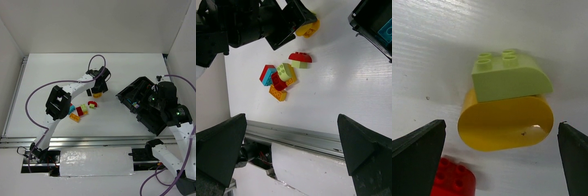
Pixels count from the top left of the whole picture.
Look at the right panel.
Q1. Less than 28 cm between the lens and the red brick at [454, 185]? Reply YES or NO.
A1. YES

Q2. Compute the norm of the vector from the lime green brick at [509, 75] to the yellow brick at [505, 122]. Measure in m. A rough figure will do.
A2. approx. 0.03 m

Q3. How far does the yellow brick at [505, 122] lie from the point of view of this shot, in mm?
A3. approx. 142 mm

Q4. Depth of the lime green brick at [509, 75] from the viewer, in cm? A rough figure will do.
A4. approx. 13 cm

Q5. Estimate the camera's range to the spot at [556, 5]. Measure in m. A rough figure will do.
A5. approx. 0.14 m

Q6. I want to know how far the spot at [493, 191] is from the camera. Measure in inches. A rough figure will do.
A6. approx. 8 in

